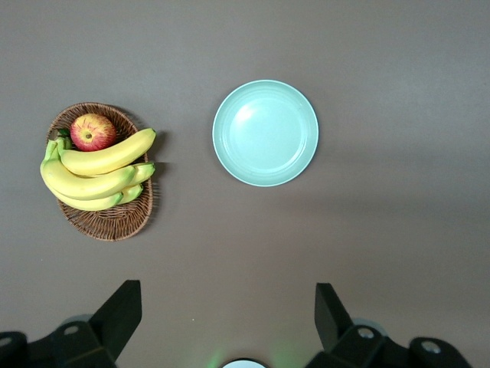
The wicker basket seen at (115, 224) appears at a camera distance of 63.0 cm.
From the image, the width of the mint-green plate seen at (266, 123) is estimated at 19.9 cm.
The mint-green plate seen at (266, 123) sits 57.4 cm from the camera.
